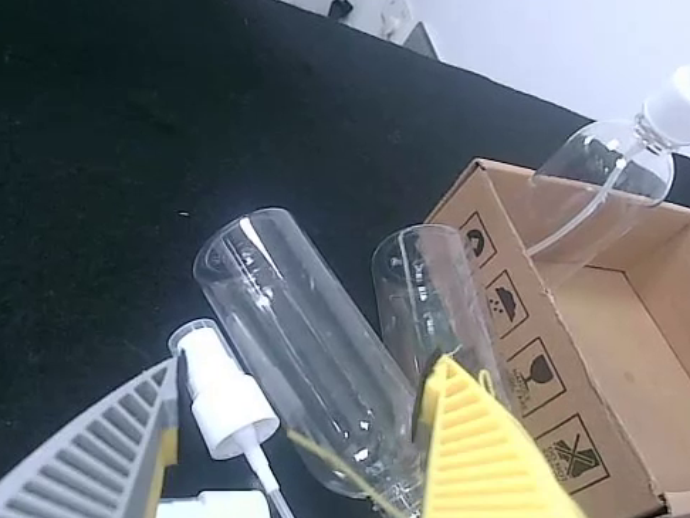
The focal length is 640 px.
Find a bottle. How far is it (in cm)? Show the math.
Pixel: (621, 159)
Edge pixels: (608, 122), (666, 194)
Span in the image = sqrt((666 - 608)**2 + (194 - 122)**2) = 92 px
Actual span ~ 3.6 cm
Depth = focal length * actual span / span in the image = 640 * 3.6 / 92 = 25.0 cm
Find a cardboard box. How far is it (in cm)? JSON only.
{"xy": [614, 361], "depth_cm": 31.7}
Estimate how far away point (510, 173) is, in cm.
27.6
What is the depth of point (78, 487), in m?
0.095
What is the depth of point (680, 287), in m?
0.340
